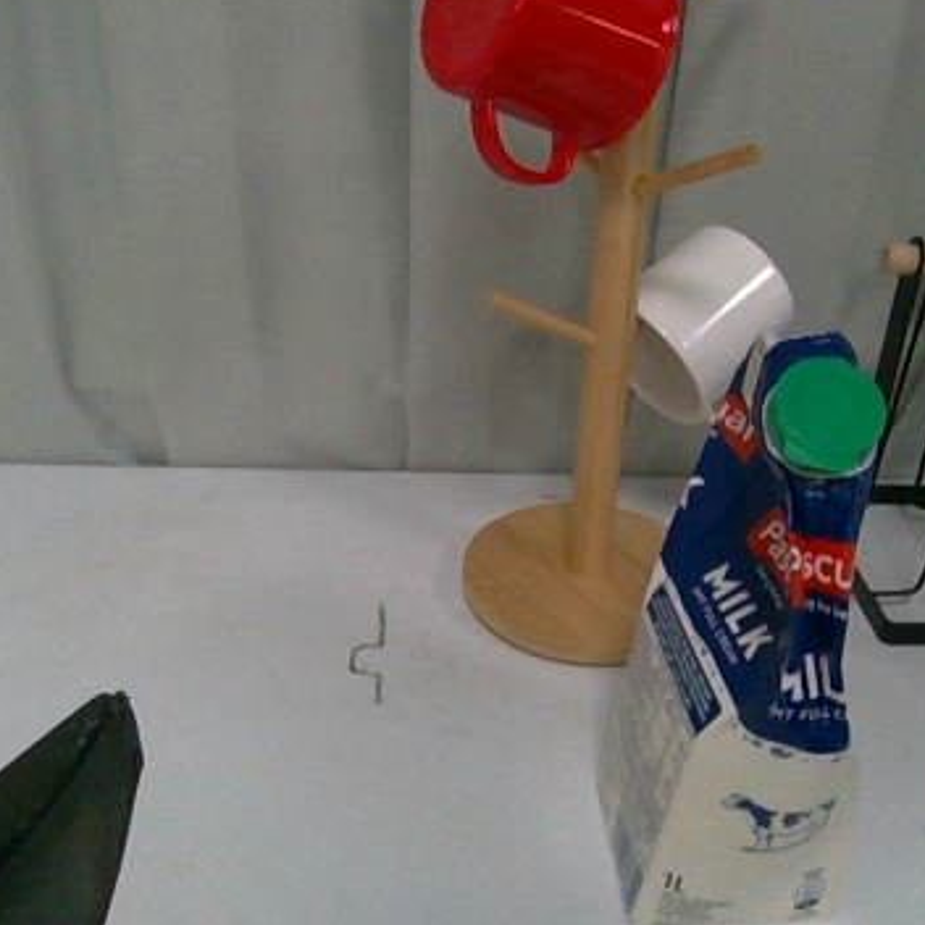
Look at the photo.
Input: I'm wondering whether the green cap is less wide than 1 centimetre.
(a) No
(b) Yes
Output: (a) No
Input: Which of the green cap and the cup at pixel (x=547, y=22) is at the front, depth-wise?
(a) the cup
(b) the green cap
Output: (b) the green cap
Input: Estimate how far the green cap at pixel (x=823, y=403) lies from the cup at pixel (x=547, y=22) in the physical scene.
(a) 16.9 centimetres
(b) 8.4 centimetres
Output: (a) 16.9 centimetres
